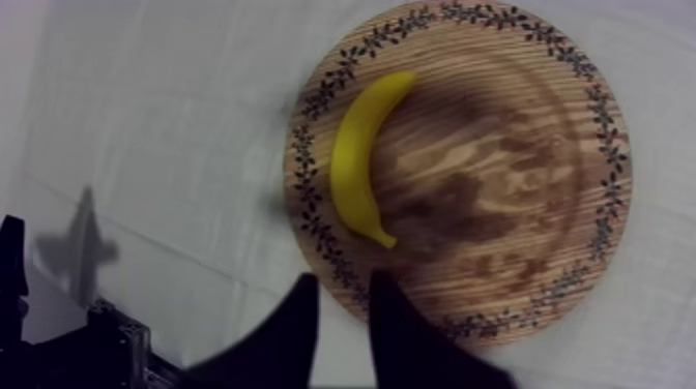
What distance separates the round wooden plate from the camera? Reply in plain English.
Measured from the camera, the round wooden plate is 324 millimeters away.

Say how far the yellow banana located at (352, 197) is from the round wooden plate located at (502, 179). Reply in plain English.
From the yellow banana located at (352, 197) to the round wooden plate located at (502, 179) it is 127 millimeters.

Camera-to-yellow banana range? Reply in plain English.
Seen from the camera, the yellow banana lies at a depth of 328 millimeters.

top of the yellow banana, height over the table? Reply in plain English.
Measured up from the table, the highest point of the yellow banana is at 34 millimeters.

